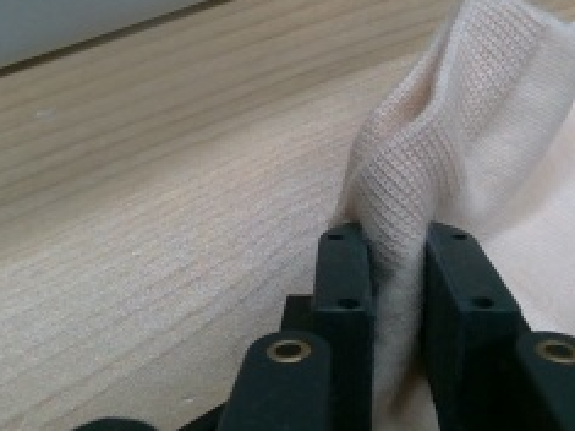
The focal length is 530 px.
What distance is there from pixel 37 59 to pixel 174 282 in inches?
2.78

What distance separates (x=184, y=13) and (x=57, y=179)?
5.9 cm

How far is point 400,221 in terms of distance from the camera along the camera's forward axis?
0.09 meters

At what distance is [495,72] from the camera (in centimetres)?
9.9

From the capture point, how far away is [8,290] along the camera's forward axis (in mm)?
112

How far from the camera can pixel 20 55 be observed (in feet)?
0.44

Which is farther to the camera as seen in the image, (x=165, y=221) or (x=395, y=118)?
(x=165, y=221)

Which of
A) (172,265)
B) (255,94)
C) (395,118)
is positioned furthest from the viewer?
(255,94)

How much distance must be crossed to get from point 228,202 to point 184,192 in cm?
1.0

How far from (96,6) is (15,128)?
0.113 ft

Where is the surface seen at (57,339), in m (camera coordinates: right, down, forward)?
(-0.045, 0.024, 0.108)

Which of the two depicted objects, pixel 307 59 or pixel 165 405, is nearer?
pixel 165 405

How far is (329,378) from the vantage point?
0.06 m

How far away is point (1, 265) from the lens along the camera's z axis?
11.4 cm

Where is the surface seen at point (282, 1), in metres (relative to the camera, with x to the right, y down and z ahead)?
(-0.001, -0.061, 0.156)

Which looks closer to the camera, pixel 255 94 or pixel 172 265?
pixel 172 265

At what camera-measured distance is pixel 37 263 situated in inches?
4.53

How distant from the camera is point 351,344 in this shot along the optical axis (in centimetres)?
7.2

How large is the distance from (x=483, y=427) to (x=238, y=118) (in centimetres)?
9.3

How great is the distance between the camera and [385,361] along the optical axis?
8.8 centimetres

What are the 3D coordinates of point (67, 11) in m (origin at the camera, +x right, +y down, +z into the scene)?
(-0.050, -0.047, 0.130)

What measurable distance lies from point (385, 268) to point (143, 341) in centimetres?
5.1

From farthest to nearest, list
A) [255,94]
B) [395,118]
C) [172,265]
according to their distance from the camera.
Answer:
[255,94] > [172,265] > [395,118]
